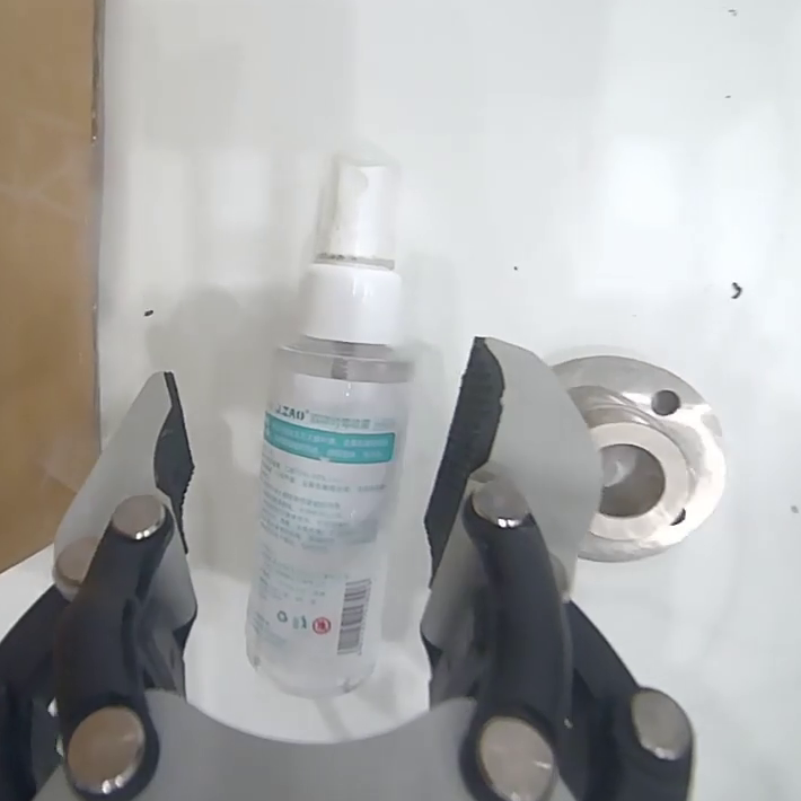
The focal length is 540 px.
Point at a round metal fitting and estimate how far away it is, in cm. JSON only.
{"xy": [656, 436], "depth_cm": 12.3}
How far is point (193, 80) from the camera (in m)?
0.166
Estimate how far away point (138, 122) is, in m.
0.174
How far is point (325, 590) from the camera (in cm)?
13.5
